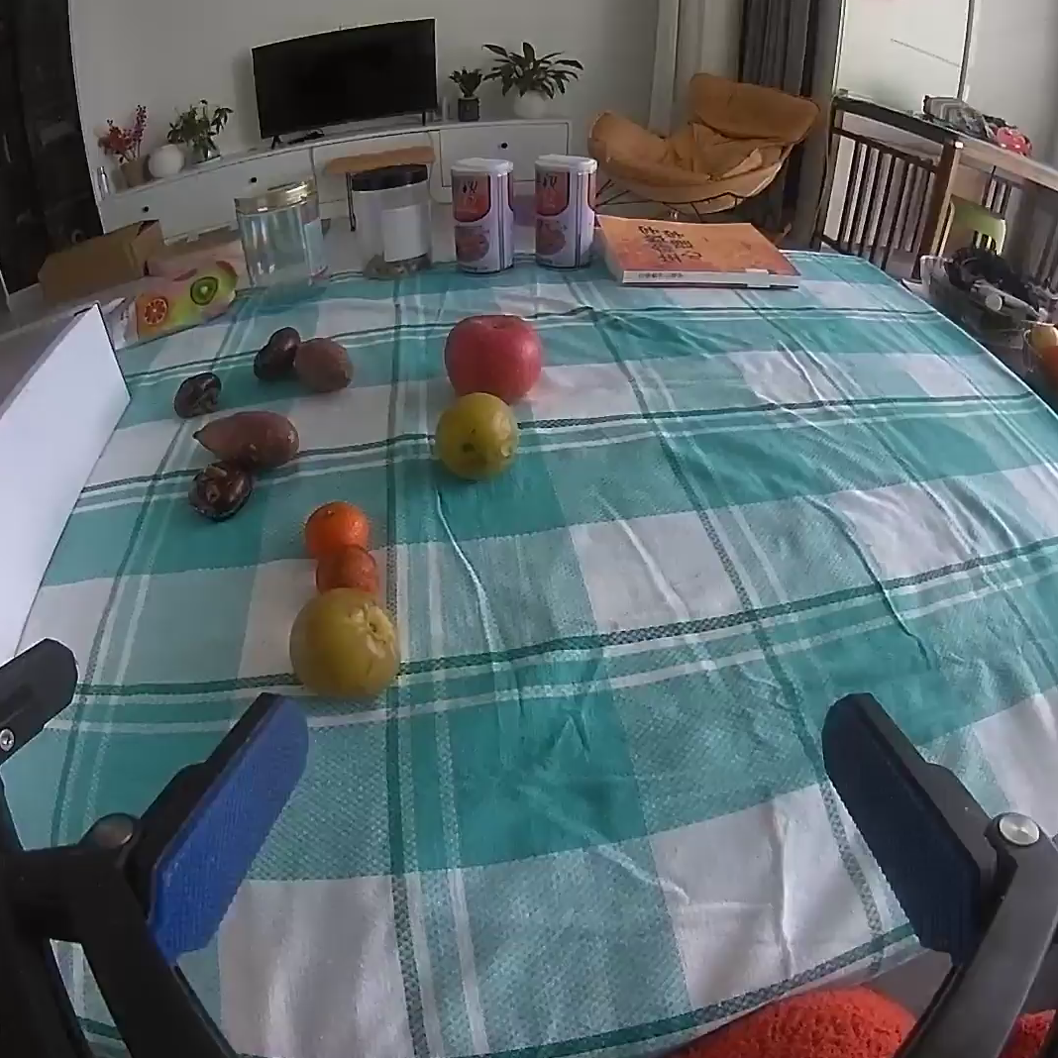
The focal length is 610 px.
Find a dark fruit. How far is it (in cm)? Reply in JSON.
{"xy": [219, 486], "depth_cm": 33.1}
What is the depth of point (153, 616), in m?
0.282
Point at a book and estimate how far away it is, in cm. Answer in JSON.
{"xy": [677, 254], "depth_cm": 60.4}
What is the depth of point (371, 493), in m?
0.356
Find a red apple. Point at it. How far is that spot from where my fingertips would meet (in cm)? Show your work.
Where the fingertips would meet: pixel (567, 689), depth ≈ 12.9 cm
Red apple: pixel (494, 352), depth ≈ 39.3 cm
Ahead = object depth - fingertip depth = 39.3 - 12.9 = 26.4 cm
Right of the fingertips ≈ -4.6 cm
Down from the fingertips ≈ -14.9 cm
Straight-line distance = √(ahead² + right² + down²) = √(26.4² + (-4.6)² + (-14.9)²) = 30.7 cm
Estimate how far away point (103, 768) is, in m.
0.214
